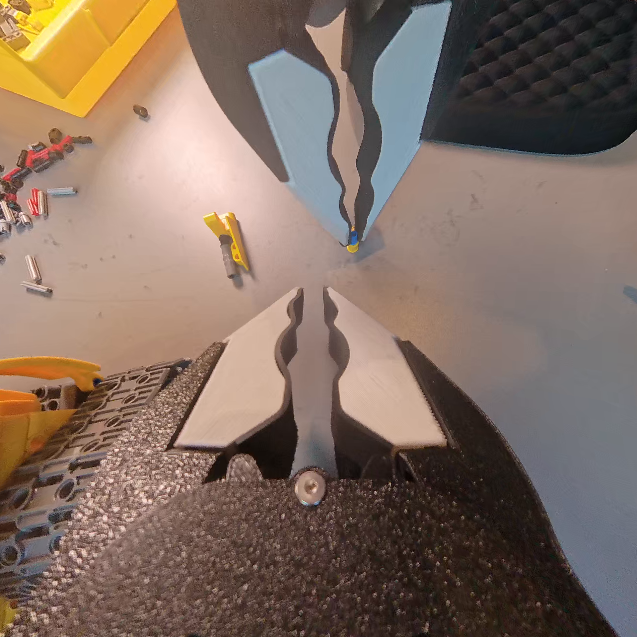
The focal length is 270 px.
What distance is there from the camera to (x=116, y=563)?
0.043 m

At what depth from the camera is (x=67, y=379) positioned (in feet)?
0.582

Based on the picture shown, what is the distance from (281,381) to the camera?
80 mm

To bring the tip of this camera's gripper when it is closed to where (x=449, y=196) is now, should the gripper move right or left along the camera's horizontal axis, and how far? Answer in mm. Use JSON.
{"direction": "right", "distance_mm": 89}

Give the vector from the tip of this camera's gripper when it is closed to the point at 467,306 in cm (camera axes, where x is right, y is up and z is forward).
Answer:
(9.0, -0.7, 0.9)

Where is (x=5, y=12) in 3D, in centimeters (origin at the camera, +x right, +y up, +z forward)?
(-31.7, 30.9, 27.0)

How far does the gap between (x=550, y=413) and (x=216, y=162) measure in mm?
278

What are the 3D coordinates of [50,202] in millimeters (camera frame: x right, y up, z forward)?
(-222, 95, 221)

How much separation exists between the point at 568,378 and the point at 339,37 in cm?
31.1

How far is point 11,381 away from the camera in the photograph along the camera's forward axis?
183mm

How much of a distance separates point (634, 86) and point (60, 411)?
0.356 metres

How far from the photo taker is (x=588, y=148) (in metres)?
0.172

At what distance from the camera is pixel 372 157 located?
0.120m

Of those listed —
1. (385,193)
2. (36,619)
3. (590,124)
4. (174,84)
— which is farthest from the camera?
(174,84)

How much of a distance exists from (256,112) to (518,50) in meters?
0.208

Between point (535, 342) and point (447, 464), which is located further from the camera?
point (535, 342)

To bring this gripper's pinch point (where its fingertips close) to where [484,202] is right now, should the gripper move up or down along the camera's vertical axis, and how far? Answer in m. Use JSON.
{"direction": "up", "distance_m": 0.062}

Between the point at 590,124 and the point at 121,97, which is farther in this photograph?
the point at 121,97

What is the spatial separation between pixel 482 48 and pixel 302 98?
0.186 meters

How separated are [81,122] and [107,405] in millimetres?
275

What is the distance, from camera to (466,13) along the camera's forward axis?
0.082m

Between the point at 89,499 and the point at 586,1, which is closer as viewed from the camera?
the point at 89,499

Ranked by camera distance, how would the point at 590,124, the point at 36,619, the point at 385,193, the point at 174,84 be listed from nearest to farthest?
the point at 36,619
the point at 385,193
the point at 590,124
the point at 174,84

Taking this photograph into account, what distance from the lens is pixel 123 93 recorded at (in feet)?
0.798

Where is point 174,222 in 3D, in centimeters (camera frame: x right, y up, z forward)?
(-10.9, 7.3, 20.2)

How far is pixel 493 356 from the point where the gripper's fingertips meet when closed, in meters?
0.107

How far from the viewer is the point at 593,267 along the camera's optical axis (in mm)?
159
